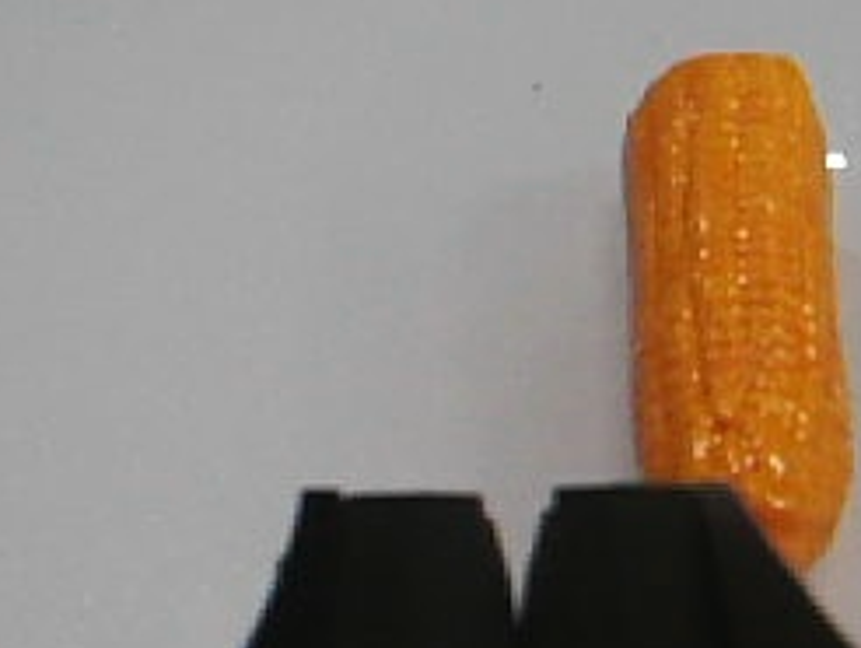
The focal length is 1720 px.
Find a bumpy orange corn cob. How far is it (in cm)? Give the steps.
Pixel: (740, 359)
Opposite edges: (635, 319), (834, 304)
Size in pixels = √((834 - 635)² + (319 - 304)²) = 200 px
Actual size ≈ 3.7 cm
Depth = focal length × actual size / size in pixels = 1720 × 3.7 / 200 = 31.8 cm
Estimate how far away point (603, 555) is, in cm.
10.5
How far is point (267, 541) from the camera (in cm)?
33.6
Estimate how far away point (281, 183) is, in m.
0.434
